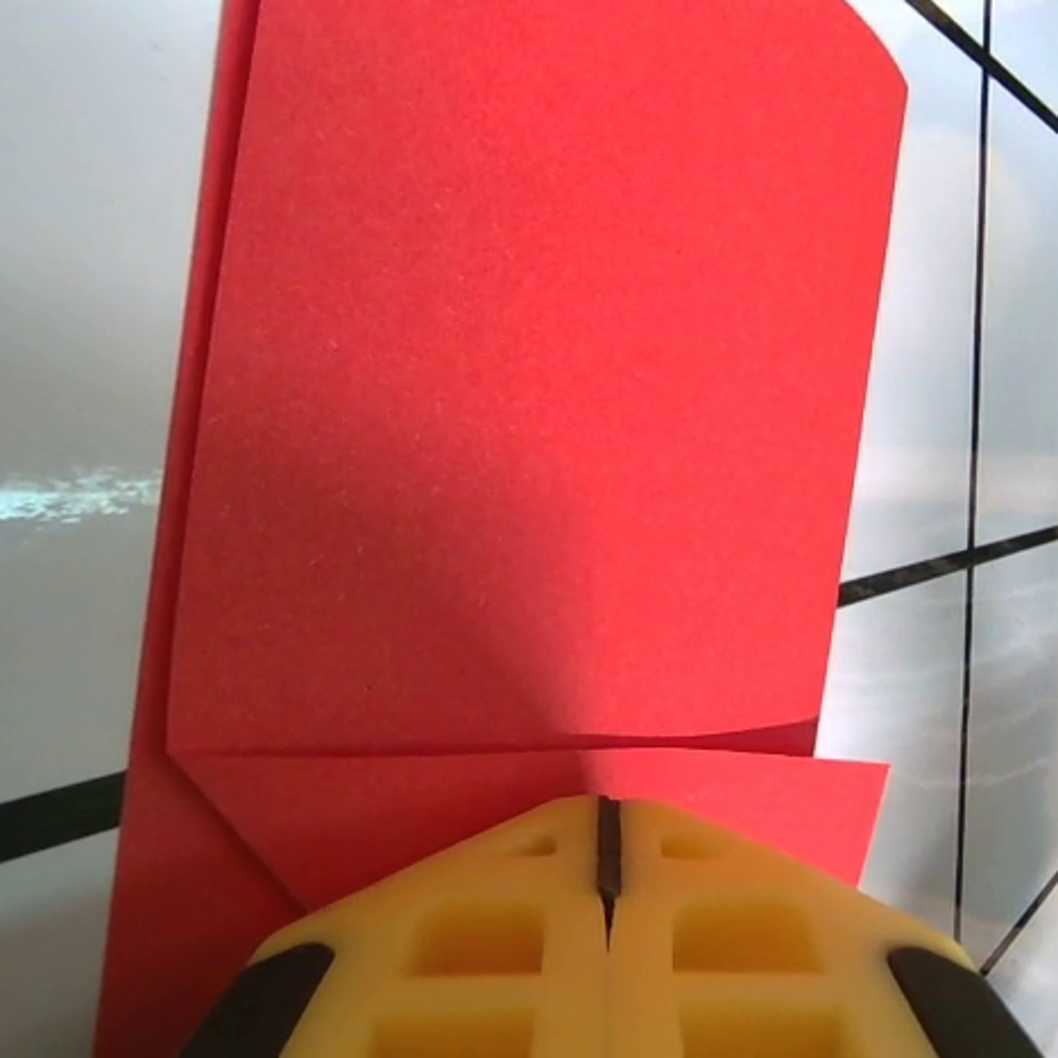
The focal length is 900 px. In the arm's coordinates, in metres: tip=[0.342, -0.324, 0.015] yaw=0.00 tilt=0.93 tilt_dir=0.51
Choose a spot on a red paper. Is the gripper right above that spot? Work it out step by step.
Red paper: at (538, 266)
Spot straight below the gripper: (566, 830)
Error right in the picture ≈ -0.006 m
Error up in the picture ≈ 0.059 m
Picture right, in the arm's axes = (cos(yaw), sin(yaw)) = (cos(0.00), sin(0.00)) = (1.000, 0.000)
Picture up, in the arm's axes = (-sin(yaw), cos(yaw)) = (0.000, 1.000)
Move = error right × picture right + error up × picture up = -0.006 × (1.000, 0.000) + 0.059 × (0.000, 1.000) = (-0.006, 0.059) m
Goal = tip + move = (0.342, -0.324) + (-0.006, 0.059) = (0.336, -0.265) m
Length of the move = √((-0.006)² + 0.059²) = 0.059 m
Lined up (within 0.02 m)? 0.059 ≥ 0.02, so no
